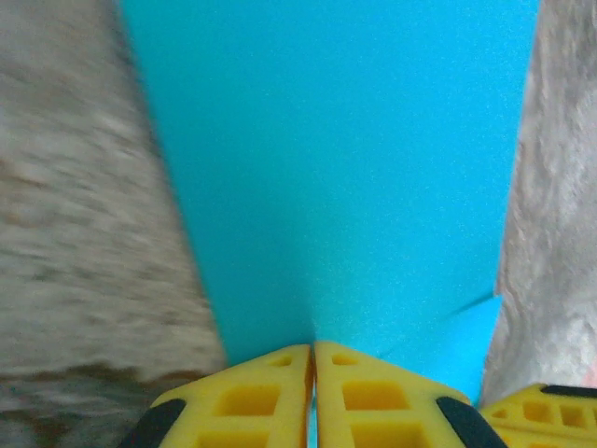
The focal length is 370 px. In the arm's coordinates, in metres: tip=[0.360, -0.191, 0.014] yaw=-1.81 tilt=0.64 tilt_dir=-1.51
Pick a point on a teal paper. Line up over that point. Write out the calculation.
Teal paper: pixel (337, 134)
Going straight down, the gripper lands at: (307, 361)
Error right in the picture ≈ 0.007 m
Error up in the picture ≈ 0.056 m
Picture right, in the arm's axes = (cos(yaw), sin(yaw)) = (cos(-1.81), sin(-1.81)) = (-0.237, -0.972)
Picture up, in the arm's axes = (-sin(yaw), cos(yaw)) = (0.972, -0.237)
Move = error right × picture right + error up × picture up = 0.007 × (-0.237, -0.972) + 0.056 × (0.972, -0.237) = (0.053, -0.020) m
Goal = tip + move = (0.360, -0.191) + (0.053, -0.020) = (0.413, -0.211) m
Length of the move = √(0.053² + (-0.020)²) = 0.057 m
Lined up before moving (within 0.02 m)? 0.057 ≥ 0.02, so no
